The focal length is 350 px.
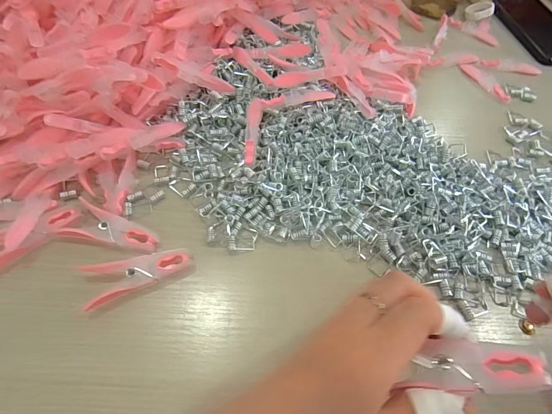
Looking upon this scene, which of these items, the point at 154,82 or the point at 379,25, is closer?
the point at 154,82

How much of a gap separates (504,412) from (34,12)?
1.684 ft

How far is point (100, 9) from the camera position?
338 millimetres

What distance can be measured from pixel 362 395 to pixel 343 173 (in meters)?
0.207

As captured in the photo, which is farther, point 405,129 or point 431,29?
point 431,29

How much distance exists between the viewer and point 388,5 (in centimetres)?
47.6

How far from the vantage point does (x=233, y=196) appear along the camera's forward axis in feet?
1.005

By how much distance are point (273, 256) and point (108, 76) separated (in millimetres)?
207

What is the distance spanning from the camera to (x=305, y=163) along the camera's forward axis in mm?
322

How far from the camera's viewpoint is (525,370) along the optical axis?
0.147m

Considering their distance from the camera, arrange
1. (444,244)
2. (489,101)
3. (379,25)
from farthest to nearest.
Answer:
1. (379,25)
2. (489,101)
3. (444,244)

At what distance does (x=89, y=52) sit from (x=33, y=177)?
0.387 ft

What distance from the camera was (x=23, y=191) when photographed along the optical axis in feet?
1.026

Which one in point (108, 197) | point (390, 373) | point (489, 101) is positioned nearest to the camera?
point (390, 373)

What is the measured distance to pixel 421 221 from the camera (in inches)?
11.30

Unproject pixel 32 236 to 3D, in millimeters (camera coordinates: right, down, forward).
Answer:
(-190, 23, 286)

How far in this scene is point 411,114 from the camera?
0.363 m

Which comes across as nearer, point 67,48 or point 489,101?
point 67,48

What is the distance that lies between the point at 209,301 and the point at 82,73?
8.62 inches

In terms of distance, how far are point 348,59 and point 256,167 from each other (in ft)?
0.534

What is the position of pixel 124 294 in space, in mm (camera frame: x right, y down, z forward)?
(-113, 66, 268)

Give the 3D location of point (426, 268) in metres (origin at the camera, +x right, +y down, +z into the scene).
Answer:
(0.119, 0.048, 0.264)

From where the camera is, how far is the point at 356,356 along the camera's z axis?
0.148 m
